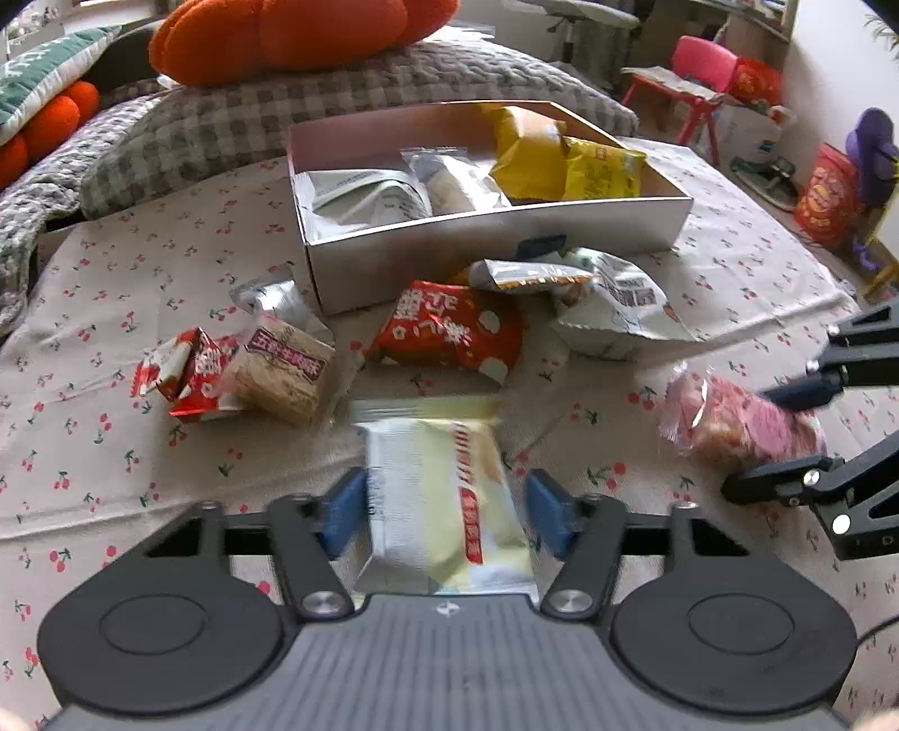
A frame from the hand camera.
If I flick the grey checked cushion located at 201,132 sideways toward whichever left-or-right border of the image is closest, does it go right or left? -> Left.
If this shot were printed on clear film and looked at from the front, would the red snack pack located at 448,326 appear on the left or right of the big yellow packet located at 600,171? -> Left.
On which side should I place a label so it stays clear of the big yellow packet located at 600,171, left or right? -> Left.
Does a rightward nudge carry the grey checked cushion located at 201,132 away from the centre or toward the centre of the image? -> Toward the centre.
